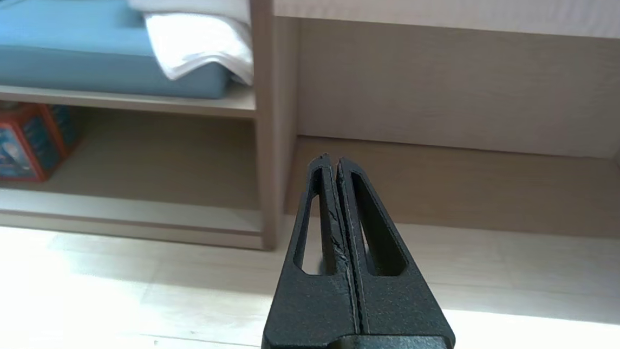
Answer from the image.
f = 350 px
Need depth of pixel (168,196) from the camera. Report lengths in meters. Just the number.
0.939
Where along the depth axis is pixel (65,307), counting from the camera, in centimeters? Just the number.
77.6
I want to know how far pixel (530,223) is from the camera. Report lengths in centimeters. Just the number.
101.9
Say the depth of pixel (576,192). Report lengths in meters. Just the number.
1.120
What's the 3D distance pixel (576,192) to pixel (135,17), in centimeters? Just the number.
134.3
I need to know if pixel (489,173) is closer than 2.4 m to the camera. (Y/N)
Y
